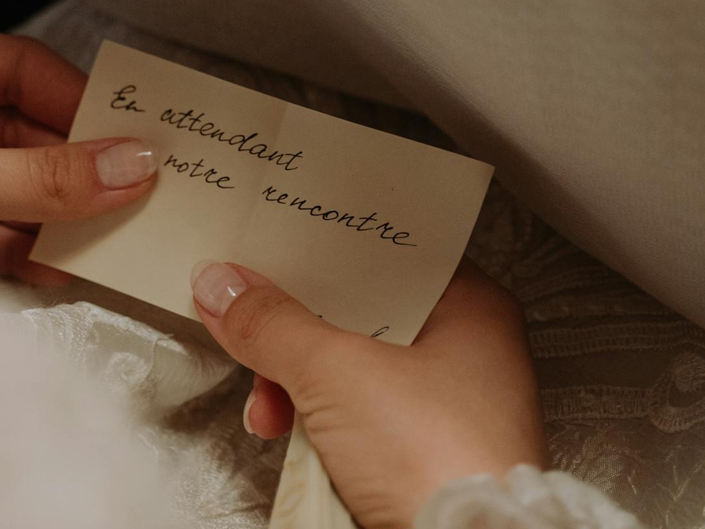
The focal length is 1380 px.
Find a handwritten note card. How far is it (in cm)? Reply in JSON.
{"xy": [268, 199], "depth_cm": 33.3}
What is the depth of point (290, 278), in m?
0.33
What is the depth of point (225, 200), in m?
0.34
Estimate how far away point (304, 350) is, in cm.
30.7
